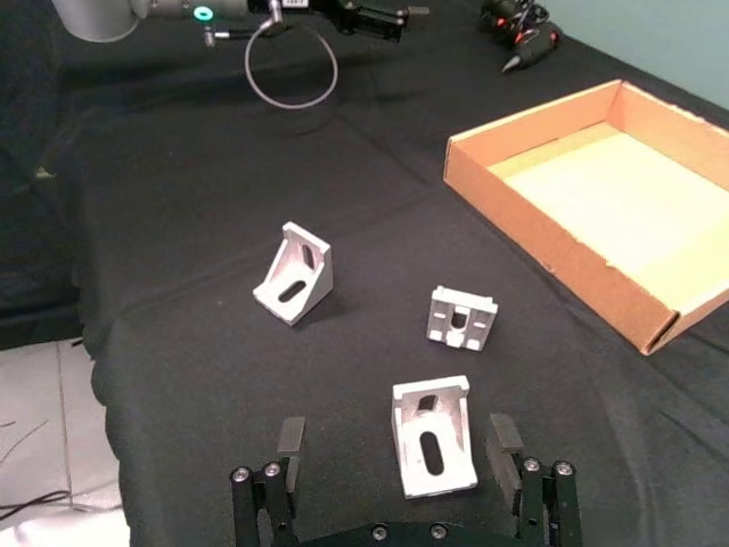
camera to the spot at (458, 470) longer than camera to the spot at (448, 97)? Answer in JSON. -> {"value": false}
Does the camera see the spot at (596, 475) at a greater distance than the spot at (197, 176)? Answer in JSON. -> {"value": false}
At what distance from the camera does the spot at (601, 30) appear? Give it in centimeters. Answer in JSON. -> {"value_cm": 83.0}
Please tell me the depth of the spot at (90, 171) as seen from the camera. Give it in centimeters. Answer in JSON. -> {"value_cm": 38.5}
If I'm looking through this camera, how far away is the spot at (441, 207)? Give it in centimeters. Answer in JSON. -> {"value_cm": 35.2}
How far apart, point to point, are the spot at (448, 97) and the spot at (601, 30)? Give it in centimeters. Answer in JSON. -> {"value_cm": 57.3}
